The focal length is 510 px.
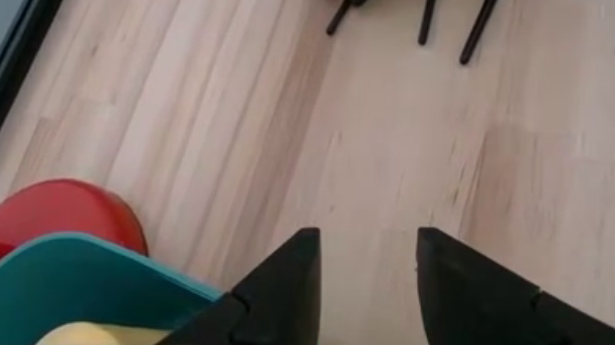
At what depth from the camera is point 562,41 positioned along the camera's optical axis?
0.29 metres

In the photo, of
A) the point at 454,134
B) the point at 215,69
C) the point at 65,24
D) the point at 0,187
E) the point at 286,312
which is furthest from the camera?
the point at 65,24

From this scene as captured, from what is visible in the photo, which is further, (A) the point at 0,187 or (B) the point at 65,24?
(B) the point at 65,24

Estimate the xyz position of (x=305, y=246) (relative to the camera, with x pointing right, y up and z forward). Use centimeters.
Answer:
(0.0, -1.4, 9.5)

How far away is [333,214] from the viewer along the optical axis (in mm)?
306

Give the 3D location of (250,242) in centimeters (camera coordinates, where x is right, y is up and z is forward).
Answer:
(-3.5, -4.3, 31.8)

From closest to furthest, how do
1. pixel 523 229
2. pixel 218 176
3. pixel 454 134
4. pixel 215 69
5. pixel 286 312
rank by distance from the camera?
1. pixel 286 312
2. pixel 523 229
3. pixel 454 134
4. pixel 218 176
5. pixel 215 69

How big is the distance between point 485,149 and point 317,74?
12.2cm

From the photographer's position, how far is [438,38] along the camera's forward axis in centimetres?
32.2

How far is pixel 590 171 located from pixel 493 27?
0.11 meters

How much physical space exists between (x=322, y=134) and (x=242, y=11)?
0.418 ft

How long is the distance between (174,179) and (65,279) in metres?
0.13

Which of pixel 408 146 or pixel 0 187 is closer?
pixel 408 146

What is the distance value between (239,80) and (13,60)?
21.5 centimetres

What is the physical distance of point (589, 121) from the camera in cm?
27.3

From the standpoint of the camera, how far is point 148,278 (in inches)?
9.12

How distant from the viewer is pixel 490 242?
27.0cm

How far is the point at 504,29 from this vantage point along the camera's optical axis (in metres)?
0.31

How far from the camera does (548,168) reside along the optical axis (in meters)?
0.27

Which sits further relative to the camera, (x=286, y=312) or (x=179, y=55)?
(x=179, y=55)

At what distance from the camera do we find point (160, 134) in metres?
0.37

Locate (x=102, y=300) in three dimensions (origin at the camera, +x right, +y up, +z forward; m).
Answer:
(-0.101, -0.063, 0.254)

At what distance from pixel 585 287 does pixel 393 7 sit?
21.0 cm
